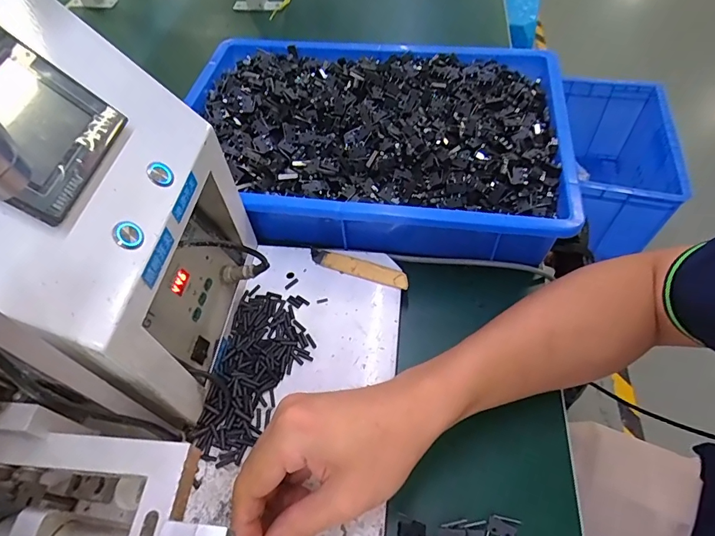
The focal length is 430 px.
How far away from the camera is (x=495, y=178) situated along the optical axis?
41.7 cm

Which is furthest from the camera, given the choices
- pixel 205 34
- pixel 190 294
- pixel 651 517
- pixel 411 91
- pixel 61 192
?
pixel 205 34

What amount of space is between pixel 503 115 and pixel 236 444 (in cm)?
41.4

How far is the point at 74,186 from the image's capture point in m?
0.235

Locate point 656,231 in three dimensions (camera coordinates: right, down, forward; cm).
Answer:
(59.7, -7.2, 85.9)

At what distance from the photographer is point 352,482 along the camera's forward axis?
0.254 m

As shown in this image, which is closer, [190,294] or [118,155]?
[118,155]

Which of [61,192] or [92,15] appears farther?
[92,15]

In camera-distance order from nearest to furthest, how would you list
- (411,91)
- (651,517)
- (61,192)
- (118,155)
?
(61,192) → (118,155) → (651,517) → (411,91)

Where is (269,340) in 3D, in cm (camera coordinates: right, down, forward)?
(-7.9, 6.5, 38.6)

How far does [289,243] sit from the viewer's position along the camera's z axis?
1.499 feet

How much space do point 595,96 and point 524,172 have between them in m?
0.880

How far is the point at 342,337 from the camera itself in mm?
387

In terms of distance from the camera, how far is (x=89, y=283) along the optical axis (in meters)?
0.233

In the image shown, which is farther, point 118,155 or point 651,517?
point 651,517

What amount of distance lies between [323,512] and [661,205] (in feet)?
2.955

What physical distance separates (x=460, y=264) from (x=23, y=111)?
353mm

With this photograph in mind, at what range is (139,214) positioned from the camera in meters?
0.266

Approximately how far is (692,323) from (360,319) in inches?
10.04

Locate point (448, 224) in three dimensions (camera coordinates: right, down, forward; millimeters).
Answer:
(82, -39, 386)

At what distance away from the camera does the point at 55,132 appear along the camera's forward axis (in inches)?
9.36

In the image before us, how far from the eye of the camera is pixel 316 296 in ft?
1.356

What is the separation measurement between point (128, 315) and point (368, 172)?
11.47 inches
